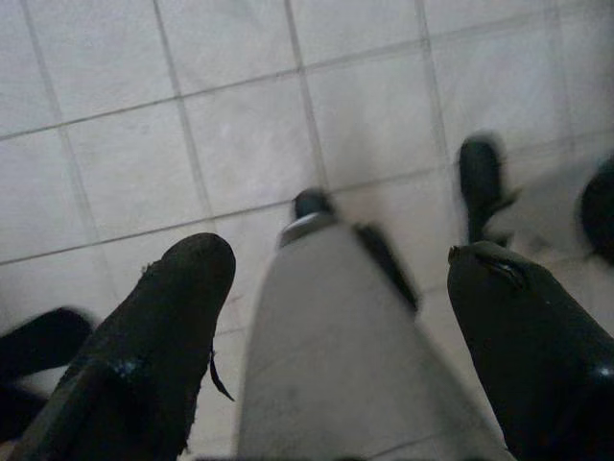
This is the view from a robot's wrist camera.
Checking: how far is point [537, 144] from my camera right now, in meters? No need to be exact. 0.62 m
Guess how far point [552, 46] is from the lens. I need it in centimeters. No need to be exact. 59 cm
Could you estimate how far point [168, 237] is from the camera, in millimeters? 658 mm
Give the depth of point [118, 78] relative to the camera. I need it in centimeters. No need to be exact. 61 cm
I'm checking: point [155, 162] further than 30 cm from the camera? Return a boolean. true
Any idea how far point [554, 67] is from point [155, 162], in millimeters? 648 mm
